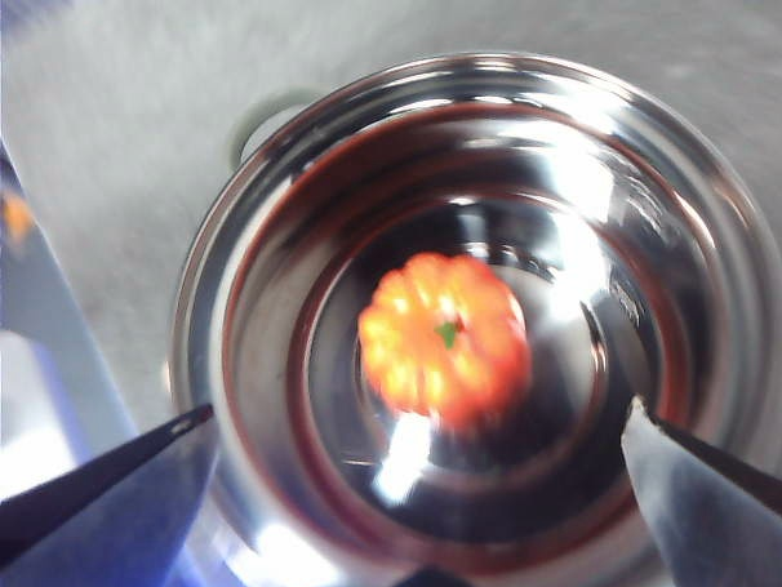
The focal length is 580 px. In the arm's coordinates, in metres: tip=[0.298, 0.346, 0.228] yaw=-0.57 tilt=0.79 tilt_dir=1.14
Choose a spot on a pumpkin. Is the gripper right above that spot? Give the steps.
Pumpkin: pixel (445, 339)
Spot straight below the gripper: (466, 494)
Error right in the picture ≈ -0.005 m
Error up in the picture ≈ 0.063 m
Picture right, in the arm's axes = (cos(yaw), sin(yaw)) = (cos(-0.57), sin(-0.57)) = (0.842, -0.540)
Picture up, in the arm's axes = (-sin(yaw), cos(yaw)) = (0.540, 0.842)
Move = error right × picture right + error up × picture up = -0.005 × (0.842, -0.540) + 0.063 × (0.540, 0.842) = (0.030, 0.056) m
Target = tip + move = (0.298, 0.346) + (0.030, 0.056) = (0.328, 0.402) m
Distance to move = √(0.030² + 0.056²) = 0.064 m
Lined up (within 0.02 m)? 0.064 ≥ 0.02, so no
